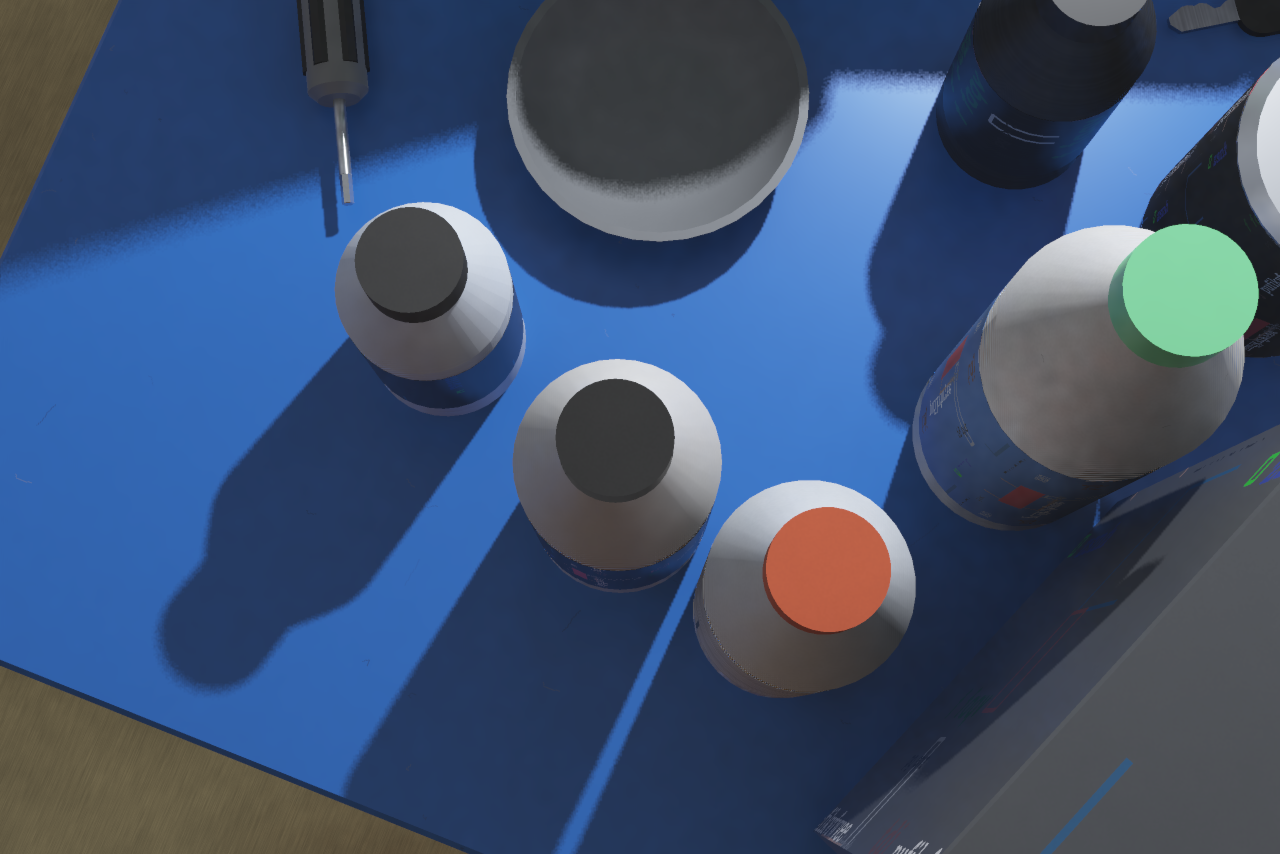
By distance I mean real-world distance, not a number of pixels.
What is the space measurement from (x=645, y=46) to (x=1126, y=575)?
261 millimetres

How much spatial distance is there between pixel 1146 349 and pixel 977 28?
0.562 ft

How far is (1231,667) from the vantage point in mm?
383

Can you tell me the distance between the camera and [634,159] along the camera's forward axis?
2.035 ft

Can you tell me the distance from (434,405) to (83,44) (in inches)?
35.84

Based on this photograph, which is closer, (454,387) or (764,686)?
(764,686)

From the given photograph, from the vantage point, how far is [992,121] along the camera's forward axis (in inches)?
22.56

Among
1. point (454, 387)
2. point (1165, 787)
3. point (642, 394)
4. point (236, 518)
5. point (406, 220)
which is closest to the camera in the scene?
point (1165, 787)

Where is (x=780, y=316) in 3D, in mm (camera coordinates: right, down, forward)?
(47, -37, 616)

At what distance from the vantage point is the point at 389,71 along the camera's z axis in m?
0.629

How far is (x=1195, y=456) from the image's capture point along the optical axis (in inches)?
23.94

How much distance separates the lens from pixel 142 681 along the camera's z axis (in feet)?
1.956

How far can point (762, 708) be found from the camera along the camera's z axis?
0.595m

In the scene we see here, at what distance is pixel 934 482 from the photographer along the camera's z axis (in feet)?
1.955

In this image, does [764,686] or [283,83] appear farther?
[283,83]

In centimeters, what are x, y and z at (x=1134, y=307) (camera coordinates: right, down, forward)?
(10.9, -2.6, 40.8)

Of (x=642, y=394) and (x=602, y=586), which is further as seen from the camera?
(x=602, y=586)

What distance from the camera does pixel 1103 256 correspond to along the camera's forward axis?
1.463 feet

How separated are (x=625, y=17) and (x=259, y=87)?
0.126 meters

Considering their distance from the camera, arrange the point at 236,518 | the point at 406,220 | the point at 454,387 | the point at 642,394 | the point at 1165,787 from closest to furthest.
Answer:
the point at 1165,787
the point at 642,394
the point at 406,220
the point at 454,387
the point at 236,518

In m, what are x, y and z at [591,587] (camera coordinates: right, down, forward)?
(-0.016, 0.052, 0.599)

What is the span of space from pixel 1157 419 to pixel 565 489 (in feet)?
0.494

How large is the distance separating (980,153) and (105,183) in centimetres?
29.1
